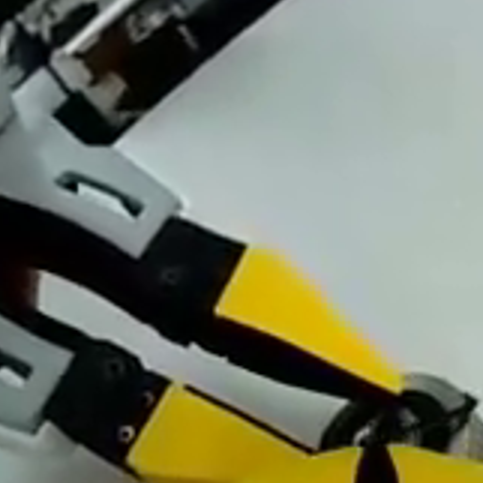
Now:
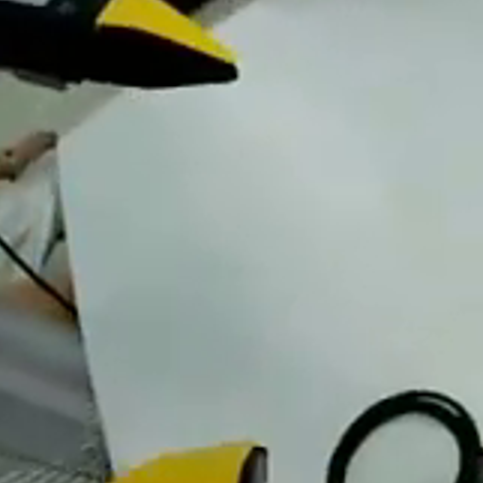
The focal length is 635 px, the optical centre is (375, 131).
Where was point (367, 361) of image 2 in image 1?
hidden
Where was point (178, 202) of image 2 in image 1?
hidden
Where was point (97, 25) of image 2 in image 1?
moved
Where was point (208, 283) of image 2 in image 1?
hidden
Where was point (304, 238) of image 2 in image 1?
[120, 344]
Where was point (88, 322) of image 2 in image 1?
out of view
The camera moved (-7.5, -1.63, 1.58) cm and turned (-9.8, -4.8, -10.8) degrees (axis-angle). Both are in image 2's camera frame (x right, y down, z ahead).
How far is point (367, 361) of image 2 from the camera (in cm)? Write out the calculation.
Same point in image 1: hidden, so can't triangulate
Depth ≈ 20.1 cm
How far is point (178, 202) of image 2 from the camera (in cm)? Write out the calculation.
Same point in image 1: hidden, so can't triangulate
Depth ≈ 33.5 cm
